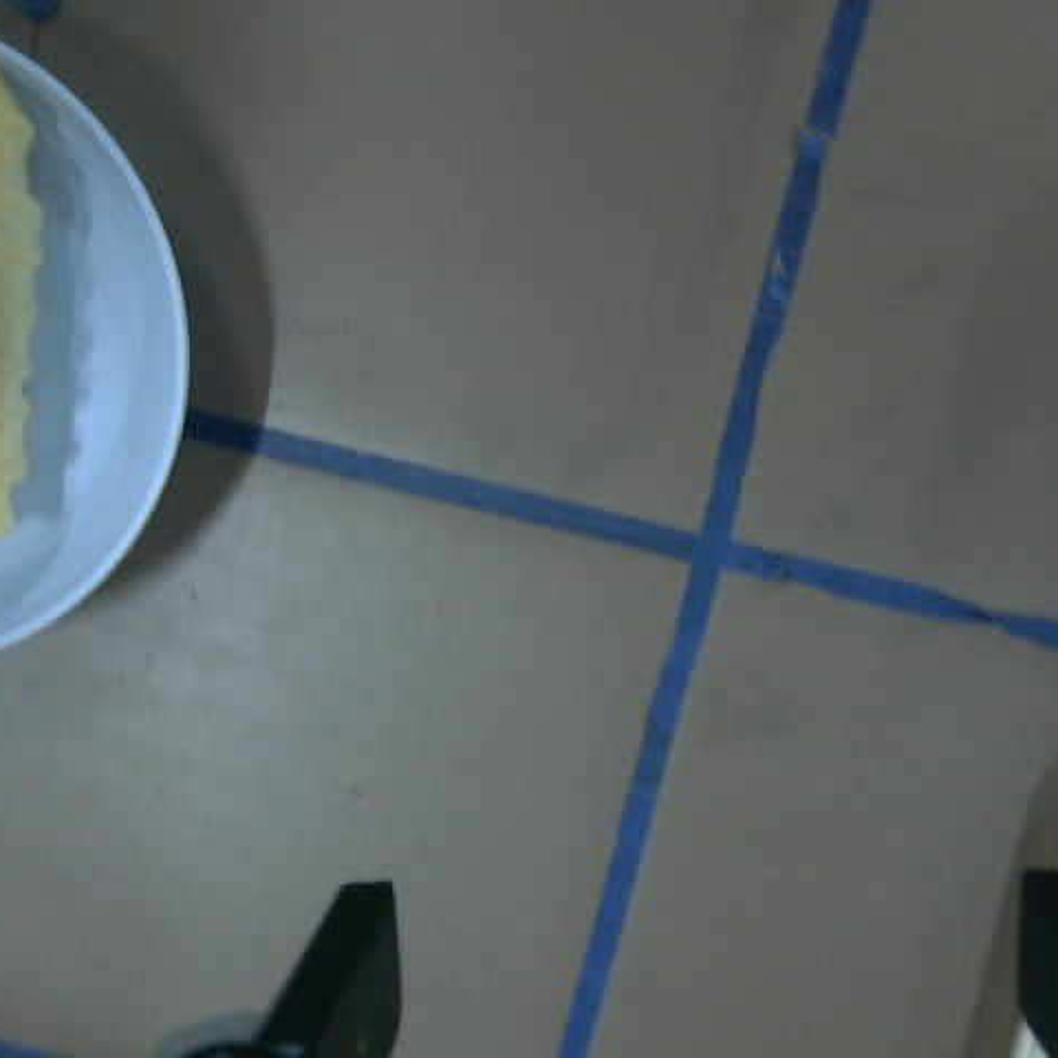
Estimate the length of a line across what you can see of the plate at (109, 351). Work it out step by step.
Actual size ≈ 16.0 cm
Edges: (52, 78), (52, 622)
Size in the image = 622 − 78 = 544 px
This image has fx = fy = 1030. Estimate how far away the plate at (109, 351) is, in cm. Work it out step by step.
Depth = focal length × actual size / size in the image = 1030 × 16.0 / 544 = 30.3 cm
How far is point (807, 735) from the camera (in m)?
0.336
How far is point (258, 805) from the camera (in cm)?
34.5
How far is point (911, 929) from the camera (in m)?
0.342
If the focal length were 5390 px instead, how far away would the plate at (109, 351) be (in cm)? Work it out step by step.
Depth = focal length × actual size / size in the image = 5390 × 16.0 / 544 = 158.5 cm
